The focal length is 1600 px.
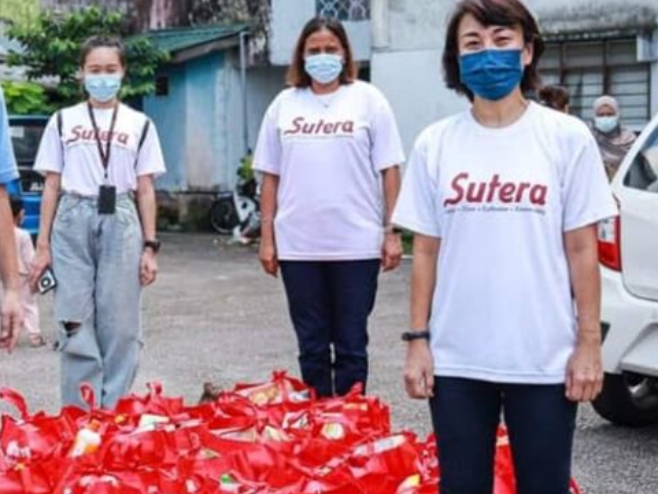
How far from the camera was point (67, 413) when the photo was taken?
18.4ft

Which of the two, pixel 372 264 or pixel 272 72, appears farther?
pixel 272 72

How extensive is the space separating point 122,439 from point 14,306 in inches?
25.6

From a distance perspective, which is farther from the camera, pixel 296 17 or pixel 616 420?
pixel 296 17

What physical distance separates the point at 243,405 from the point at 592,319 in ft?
6.14

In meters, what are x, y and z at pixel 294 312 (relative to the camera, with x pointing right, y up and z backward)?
(-0.15, -0.27, -6.68)

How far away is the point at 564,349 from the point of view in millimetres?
4164

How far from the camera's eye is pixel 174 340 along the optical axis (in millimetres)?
11326

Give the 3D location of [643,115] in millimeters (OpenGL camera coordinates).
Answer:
(3640, 1520, -19196)

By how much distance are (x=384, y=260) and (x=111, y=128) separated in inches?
52.0

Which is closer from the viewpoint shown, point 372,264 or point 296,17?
point 372,264

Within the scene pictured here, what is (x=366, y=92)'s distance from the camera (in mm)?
6677

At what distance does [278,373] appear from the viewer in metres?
6.29

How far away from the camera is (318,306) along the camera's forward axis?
6.64 m

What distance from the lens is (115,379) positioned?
6859 millimetres

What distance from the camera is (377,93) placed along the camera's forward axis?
6.85 metres

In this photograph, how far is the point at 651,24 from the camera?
18.8 m

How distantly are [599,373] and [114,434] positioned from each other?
186cm

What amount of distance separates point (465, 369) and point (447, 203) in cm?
44

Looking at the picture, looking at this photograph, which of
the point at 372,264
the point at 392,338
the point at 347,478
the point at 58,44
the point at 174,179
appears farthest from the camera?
the point at 174,179

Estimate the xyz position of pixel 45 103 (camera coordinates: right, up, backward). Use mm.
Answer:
(-3883, 1975, -21795)

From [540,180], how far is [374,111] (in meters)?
2.53

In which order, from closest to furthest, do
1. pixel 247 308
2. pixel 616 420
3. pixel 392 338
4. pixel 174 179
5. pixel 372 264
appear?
pixel 372 264 → pixel 616 420 → pixel 392 338 → pixel 247 308 → pixel 174 179
